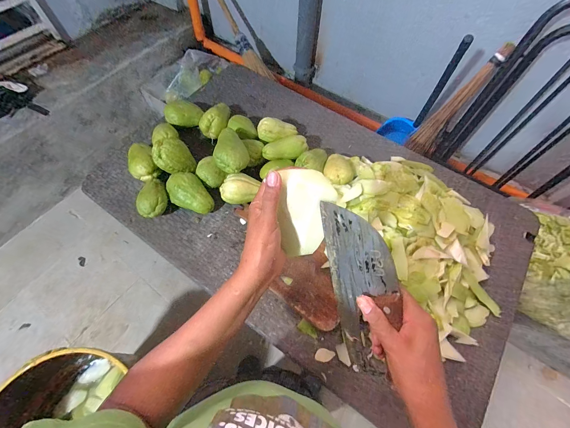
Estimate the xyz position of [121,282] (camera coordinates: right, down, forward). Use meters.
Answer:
(-0.847, 0.355, 1.359)

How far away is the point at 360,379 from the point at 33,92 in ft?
6.06

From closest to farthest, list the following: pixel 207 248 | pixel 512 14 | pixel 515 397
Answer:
1. pixel 207 248
2. pixel 512 14
3. pixel 515 397

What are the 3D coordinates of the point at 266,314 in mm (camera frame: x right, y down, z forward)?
(-47, 248, 648)

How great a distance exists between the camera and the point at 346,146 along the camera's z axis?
88.9cm

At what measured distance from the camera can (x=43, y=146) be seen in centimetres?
131.3

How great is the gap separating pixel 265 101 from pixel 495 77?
81.9cm

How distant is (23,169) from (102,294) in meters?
0.73

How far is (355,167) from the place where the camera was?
784mm

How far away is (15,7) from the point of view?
1.30 metres

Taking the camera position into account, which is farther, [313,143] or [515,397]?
[515,397]

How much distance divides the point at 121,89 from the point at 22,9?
552 millimetres

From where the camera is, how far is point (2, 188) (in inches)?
49.71

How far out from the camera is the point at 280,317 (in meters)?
0.64

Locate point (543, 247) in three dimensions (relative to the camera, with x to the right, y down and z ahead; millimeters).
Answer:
(951, 123, 961)

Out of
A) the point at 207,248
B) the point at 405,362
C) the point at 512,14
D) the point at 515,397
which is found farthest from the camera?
the point at 515,397

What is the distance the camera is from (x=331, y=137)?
2.928 feet

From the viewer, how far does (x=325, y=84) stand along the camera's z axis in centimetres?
149.2

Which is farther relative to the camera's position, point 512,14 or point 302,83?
point 302,83

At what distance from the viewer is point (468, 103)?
102.6 centimetres

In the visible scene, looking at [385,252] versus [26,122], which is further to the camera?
[26,122]

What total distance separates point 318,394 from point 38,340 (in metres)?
1.38

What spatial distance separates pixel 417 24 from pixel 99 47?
5.765 feet
